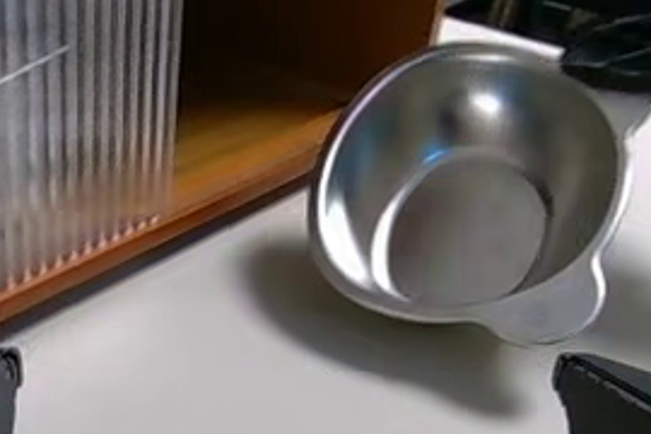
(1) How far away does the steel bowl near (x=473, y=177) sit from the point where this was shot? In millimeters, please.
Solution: 398 millimeters
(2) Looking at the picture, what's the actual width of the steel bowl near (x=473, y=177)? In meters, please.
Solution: 0.123 meters
